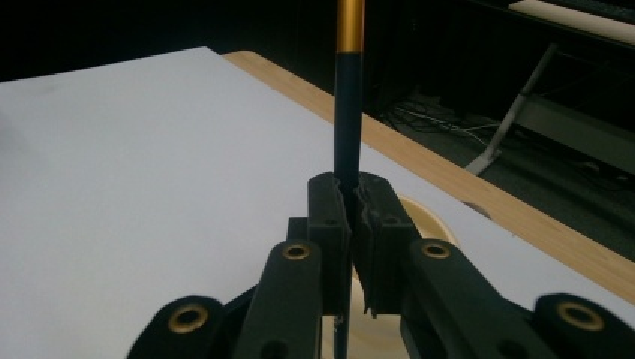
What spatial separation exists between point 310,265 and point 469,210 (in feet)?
1.173

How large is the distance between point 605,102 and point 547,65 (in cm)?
34.8

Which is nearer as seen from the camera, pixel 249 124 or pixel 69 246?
pixel 69 246

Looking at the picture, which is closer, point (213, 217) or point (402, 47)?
point (213, 217)

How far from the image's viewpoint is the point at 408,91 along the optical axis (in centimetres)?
200.4

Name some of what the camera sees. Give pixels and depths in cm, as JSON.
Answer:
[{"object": "pen", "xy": [349, 97], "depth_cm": 9.3}]

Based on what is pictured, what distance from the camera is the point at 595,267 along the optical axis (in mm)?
366

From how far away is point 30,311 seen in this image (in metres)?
0.227

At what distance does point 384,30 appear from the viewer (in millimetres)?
1392

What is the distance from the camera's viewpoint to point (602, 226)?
146.2 centimetres

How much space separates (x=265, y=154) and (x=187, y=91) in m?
0.173

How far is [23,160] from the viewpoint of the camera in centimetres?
33.0

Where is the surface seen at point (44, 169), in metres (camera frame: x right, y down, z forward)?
(-0.273, -0.011, 0.324)

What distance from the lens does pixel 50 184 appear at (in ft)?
1.021

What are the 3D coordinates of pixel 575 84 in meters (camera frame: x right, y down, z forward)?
(1.174, -0.434, 1.457)

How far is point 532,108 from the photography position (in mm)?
1477

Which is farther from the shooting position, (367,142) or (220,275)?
(367,142)

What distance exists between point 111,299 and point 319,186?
228mm
